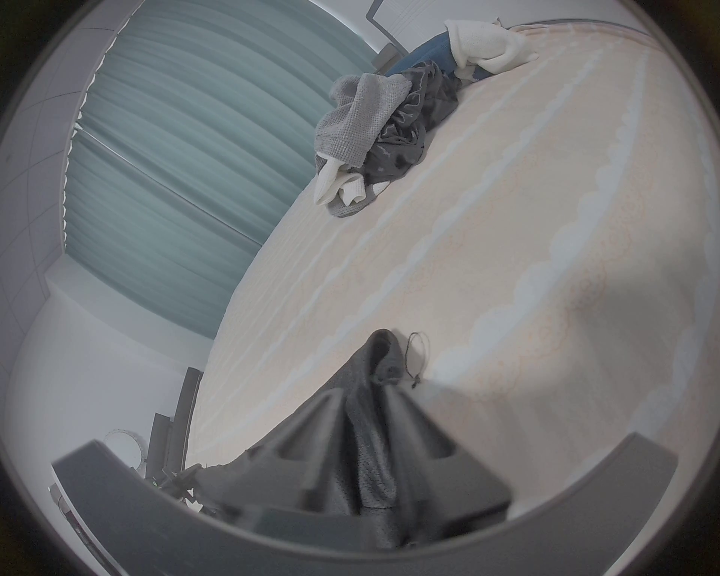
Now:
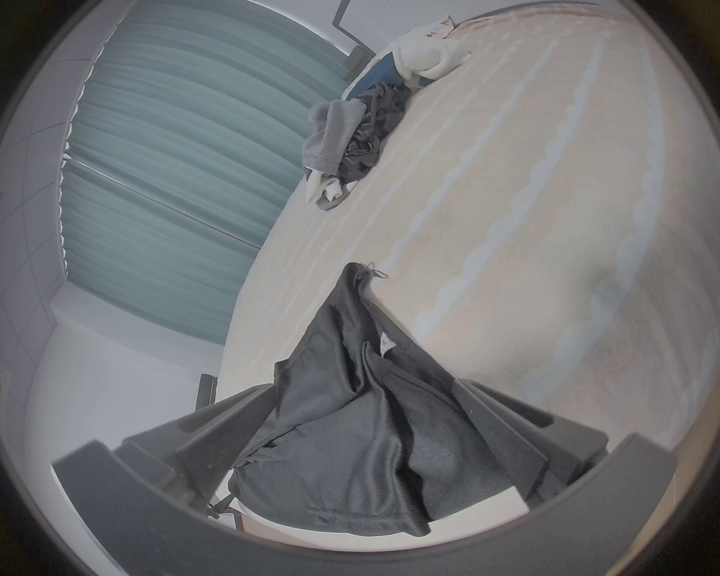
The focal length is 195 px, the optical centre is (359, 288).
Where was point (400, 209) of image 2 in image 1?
[488, 244]
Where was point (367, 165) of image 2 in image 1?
[407, 162]
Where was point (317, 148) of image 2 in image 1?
[338, 126]
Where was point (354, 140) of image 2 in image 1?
[393, 122]
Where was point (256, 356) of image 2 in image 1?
[234, 388]
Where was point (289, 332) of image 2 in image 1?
[271, 387]
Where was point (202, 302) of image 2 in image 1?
[197, 294]
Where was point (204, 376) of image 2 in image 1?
[190, 370]
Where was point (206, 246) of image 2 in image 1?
[207, 237]
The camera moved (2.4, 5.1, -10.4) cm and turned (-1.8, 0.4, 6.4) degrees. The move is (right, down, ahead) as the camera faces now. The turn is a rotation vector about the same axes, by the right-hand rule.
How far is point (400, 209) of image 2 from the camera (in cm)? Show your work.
Same point in image 1: (488, 244)
Lens distortion: too large to triangulate
Depth ≈ 20.2 cm
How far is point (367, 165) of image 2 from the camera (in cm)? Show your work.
Same point in image 1: (407, 162)
Lens distortion: too large to triangulate
Depth ≈ 30.1 cm
